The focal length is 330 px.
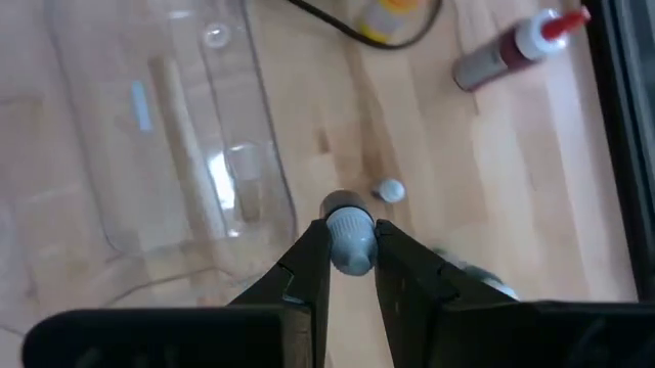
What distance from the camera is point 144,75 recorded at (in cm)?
27.3

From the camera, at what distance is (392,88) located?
11.75 inches

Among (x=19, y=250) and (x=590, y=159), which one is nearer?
(x=19, y=250)

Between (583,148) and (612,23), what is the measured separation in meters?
0.120

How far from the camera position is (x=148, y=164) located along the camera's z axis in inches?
10.84

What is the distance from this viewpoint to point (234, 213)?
0.285 meters

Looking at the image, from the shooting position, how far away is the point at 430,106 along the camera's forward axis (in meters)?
0.303

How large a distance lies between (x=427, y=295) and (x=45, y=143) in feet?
1.054

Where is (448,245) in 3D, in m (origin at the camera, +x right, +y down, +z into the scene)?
(0.114, 0.057, 0.309)

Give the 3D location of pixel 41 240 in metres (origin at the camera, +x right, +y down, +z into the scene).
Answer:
(-0.231, 0.046, 0.267)

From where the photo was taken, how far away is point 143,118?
0.274m

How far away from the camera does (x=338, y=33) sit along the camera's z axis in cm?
29.1

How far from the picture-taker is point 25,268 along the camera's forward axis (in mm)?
266

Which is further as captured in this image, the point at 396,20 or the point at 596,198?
the point at 596,198

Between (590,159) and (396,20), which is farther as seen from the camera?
(590,159)

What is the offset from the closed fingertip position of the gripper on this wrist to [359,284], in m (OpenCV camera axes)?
(0.020, 0.072, 0.192)

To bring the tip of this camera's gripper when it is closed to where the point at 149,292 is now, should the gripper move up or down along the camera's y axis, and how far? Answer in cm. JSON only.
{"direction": "down", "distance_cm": 7.3}

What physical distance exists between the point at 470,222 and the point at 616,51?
8.35 inches

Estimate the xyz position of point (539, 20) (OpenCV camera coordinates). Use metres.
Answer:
(0.139, -0.106, 0.213)

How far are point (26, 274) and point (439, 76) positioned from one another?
0.388 metres

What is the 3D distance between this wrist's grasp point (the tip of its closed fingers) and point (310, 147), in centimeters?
19.1

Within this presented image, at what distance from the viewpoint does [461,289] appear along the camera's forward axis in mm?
64

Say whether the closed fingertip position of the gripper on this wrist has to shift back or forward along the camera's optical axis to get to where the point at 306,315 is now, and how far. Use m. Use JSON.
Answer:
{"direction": "back", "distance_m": 0.064}

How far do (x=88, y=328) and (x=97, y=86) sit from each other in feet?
0.981

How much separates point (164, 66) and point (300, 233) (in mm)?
181
